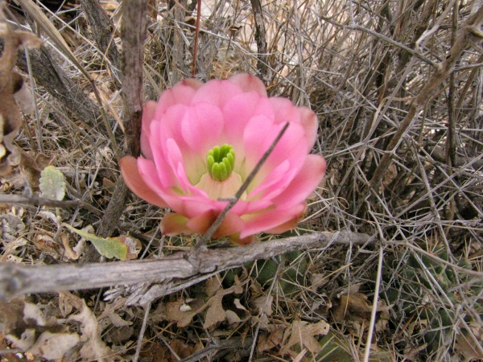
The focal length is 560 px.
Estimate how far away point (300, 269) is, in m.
0.277
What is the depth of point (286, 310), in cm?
27.7
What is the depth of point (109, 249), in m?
0.225
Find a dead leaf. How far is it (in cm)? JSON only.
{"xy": [217, 304], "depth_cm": 25.3}
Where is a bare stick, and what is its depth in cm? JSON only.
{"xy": [238, 193], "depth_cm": 17.8}
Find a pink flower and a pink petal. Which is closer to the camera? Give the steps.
Pink flower: at (224, 156), depth ~ 22.4 cm
Pink petal: at (268, 220), depth ~ 19.2 cm
Comparison: 19.2 < 22.4
Closer to the camera: pink petal
